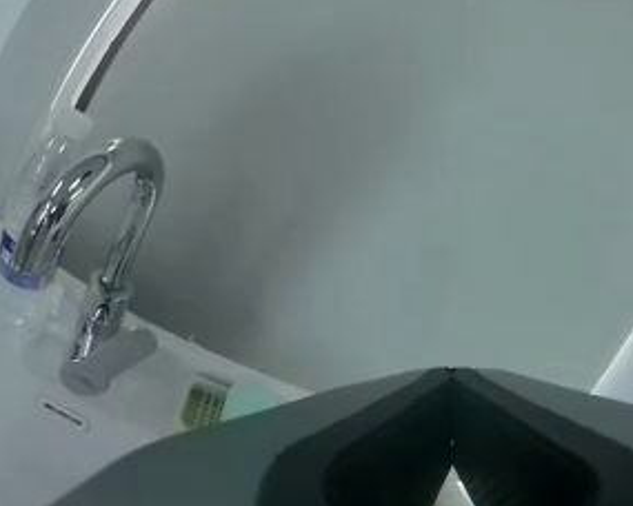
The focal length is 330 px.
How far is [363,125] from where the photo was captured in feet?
1.74

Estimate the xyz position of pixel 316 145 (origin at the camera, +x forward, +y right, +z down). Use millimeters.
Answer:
(541, -6, -172)

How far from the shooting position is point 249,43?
48.2 centimetres

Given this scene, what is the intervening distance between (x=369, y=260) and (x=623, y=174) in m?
0.67

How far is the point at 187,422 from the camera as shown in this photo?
1.133ft

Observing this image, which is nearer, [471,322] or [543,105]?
[543,105]

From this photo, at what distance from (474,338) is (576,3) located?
2.608 feet

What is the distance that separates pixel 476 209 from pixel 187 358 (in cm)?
52.8

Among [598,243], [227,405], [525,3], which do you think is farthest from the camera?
[598,243]

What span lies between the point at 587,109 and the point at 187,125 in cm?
78.1

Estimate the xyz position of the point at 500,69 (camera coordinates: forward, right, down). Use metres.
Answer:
(0.492, 0.317, -0.342)

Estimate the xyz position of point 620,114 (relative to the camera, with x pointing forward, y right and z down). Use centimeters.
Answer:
(51.5, 68.4, -32.3)

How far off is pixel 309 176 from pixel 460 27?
1.224 feet

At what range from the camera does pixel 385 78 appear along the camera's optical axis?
0.50 metres

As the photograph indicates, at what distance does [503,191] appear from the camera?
22.80 inches

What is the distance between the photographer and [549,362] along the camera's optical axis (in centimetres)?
76.2

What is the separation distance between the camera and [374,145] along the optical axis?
543 mm

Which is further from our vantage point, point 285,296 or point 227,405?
point 285,296

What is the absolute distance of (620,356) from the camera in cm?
78.6

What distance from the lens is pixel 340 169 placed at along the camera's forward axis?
1.826 feet

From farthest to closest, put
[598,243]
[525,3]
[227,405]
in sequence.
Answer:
[598,243], [525,3], [227,405]

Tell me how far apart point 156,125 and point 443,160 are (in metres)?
0.48

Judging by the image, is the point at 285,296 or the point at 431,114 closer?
the point at 431,114
